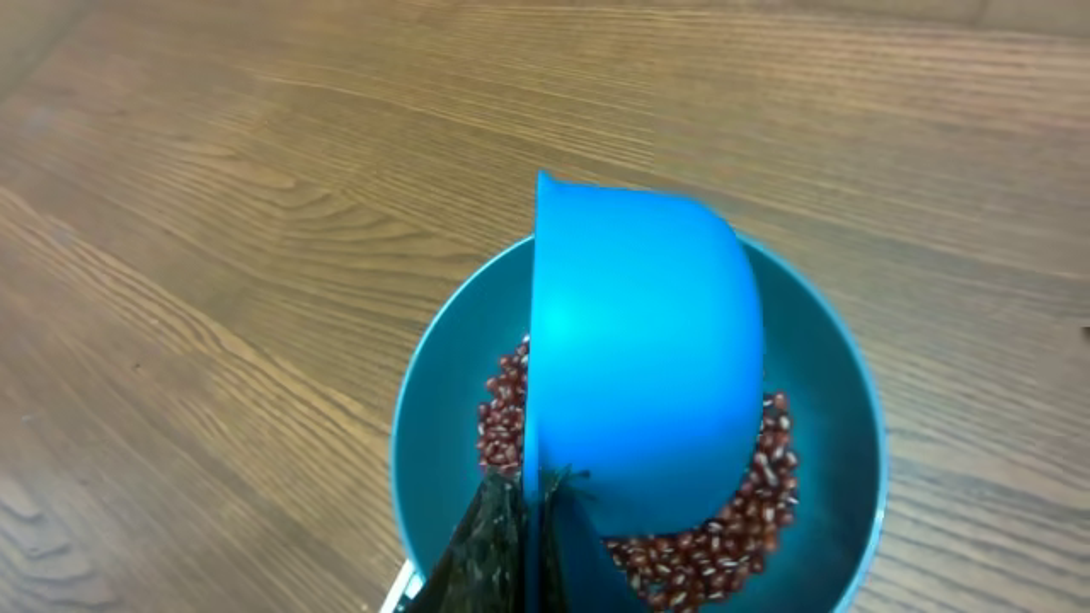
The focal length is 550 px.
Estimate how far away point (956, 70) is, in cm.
32.3
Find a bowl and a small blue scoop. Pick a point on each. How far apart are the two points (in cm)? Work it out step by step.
Bowl: at (814, 368), depth ≈ 19.9 cm
Small blue scoop: at (644, 307), depth ≈ 9.8 cm
Gap across the image ≈ 8.4 cm
Depth gap = 19.9 - 9.8 = 10.1 cm
Total distance = sqrt(gap across the image^2 + depth gap^2) = sqrt(8.4^2 + 10.1^2) = 13.1 cm
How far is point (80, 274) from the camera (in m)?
0.455
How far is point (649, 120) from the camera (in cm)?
36.7
